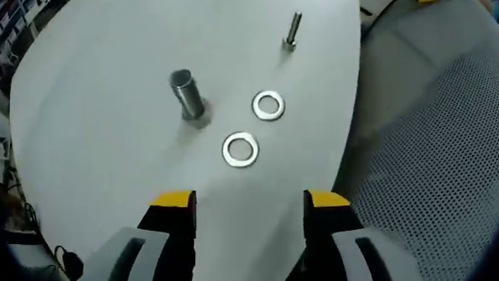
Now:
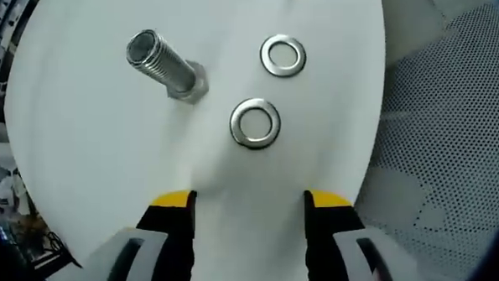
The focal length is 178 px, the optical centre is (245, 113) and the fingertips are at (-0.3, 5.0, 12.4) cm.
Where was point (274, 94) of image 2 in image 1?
[257, 132]
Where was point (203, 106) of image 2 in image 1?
[205, 131]
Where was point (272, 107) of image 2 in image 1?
[255, 141]
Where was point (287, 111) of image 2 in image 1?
[265, 145]
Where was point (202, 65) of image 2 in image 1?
[209, 102]
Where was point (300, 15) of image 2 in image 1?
[287, 77]
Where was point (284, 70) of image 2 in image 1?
[267, 116]
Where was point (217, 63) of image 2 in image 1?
[220, 103]
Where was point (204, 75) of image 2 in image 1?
[209, 109]
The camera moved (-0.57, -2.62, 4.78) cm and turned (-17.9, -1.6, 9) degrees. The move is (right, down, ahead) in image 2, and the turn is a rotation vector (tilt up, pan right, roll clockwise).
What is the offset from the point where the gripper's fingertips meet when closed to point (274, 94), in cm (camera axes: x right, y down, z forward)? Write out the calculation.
Match in image 1: (257, 132)
Lens distortion: small
Corrected for the turn = (257, 132) rotated by (17.9, 1.6, -9) degrees = (261, 73)
Parallax in y = 73 − 94 = -21 px
Pixels from centre = 73 − 113 = -40 px
Depth = (focal length × move down − pixels from centre × move ahead) ÷ parallax = (178 × (-2.62) − (-40) × 4.78) ÷ (-21) = (-466.36 − (-191.2)) ÷ (-21) = -275.16 ÷ (-21) = 13.1 cm
Right of the camera = (x − centre x) × depth ÷ focal length = (274 − 245) × 13.1 ÷ 178 = 2.1 cm
Down from the camera = (y − centre y) × depth ÷ focal length = (94 − 113) × 13.1 ÷ 178 = -1.4 cm
From the fingertips = (right, down, depth) − fingertips = (2.1, -1.4, 13.1) − (-0.3, 5.0, 12.4) = (2.4, -6.4, 0.7) cm
Between the fingers? no
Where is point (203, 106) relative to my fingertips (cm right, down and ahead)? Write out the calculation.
Match in image 1: (205, 131)
Lens distortion: small
Corrected for the turn = (205, 131) rotated by (17.9, 1.6, -9) degrees = (209, 81)
Parallax in y = 81 − 106 = -25 px
Pixels from centre = 81 − 113 = -32 px
Depth = (focal length × move down − pixels from centre × move ahead) ÷ parallax = (178 × (-2.62) − (-32) × 4.78) ÷ (-25) = (-466.36 − (-152.96)) ÷ (-25) = -313.4 ÷ (-25) = 12.5 cm
Right of the camera ≈ -3.1 cm
Down from the camera ≈ -0.5 cm
From the fingertips = (right, down, depth) − fingertips = (-3.1, -0.5, 12.5) − (-0.3, 5.0, 12.4) = (-2.8, -5.5, 0.1) cm
Between the fingers? no
